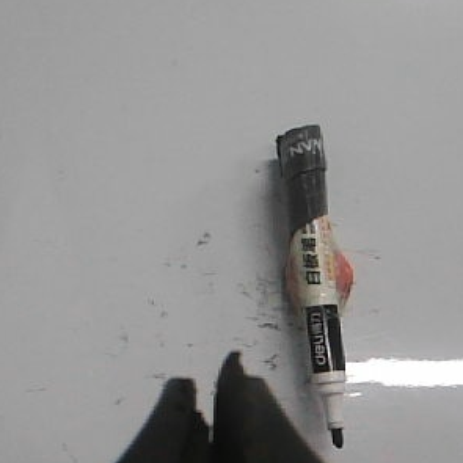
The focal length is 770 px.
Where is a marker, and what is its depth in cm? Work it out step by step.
Position in the image: (317, 272)
Edge pixels: (286, 131), (345, 390)
Size in pixels = √((345 − 286)² + (390 − 131)²) = 266 px
Actual size ≈ 11.3 cm
Distance from the camera = focal length × actual size / size in pixels = 770 × 11.3 / 266 = 32.7 cm
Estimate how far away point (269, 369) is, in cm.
34.5
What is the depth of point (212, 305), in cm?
35.2
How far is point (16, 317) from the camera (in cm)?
35.6
